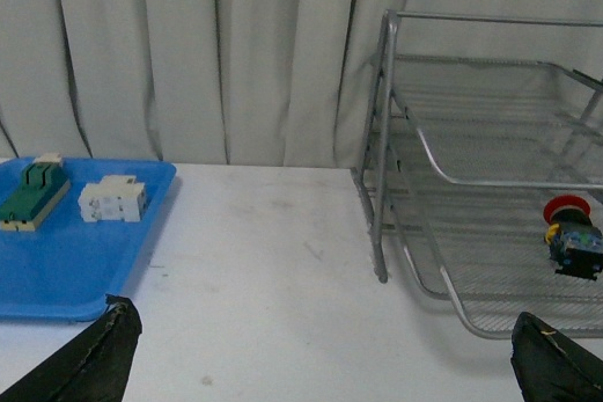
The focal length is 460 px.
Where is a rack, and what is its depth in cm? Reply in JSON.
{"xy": [462, 182], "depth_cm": 37.9}
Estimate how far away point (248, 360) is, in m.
0.416
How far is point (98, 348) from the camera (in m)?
0.081
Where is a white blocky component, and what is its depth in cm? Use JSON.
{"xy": [112, 201], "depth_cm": 59.1}
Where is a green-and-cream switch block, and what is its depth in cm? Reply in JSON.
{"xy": [31, 196], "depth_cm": 59.8}
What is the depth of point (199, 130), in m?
0.714
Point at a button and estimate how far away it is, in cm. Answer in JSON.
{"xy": [574, 236], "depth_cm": 45.6}
